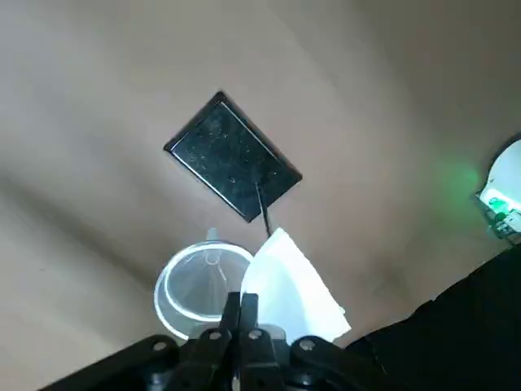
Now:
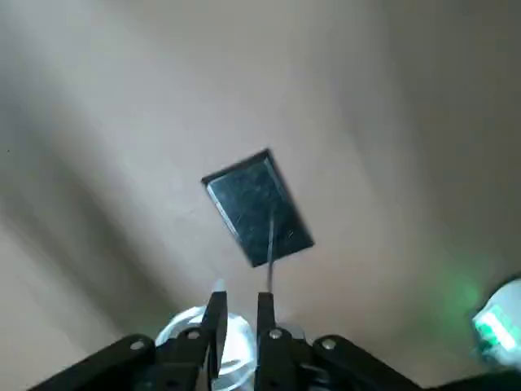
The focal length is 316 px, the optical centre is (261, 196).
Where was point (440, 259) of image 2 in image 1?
[431, 149]
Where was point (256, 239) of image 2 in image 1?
[242, 190]
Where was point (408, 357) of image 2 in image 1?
[428, 257]
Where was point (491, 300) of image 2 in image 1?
[491, 174]
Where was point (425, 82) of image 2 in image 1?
out of view
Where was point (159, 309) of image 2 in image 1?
hidden
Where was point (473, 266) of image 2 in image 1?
[465, 145]
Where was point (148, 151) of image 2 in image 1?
[97, 137]
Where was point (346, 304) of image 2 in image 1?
[353, 226]
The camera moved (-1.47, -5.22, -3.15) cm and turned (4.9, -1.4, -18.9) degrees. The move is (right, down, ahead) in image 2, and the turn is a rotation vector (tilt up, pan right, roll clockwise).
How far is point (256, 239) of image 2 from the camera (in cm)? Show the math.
Same point in image 1: (242, 190)
Lens distortion: small
Corrected for the turn = (242, 190) rotated by (-4.9, 1.4, 18.9) degrees = (248, 212)
Parallax in y = 212 − 239 = -27 px
Pixels from centre = 212 − 196 = 16 px
Depth = (focal length × move down − pixels from centre × move ahead) ÷ parallax = (316 × (-5.22) − 16 × (-3.15)) ÷ (-27) = (-1649.52 − (-50.4)) ÷ (-27) = -1599.12 ÷ (-27) = 59.2 cm
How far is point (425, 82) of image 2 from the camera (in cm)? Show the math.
Same point in image 1: out of view, so can't triangulate
Depth by eye ≈ 48.5 cm
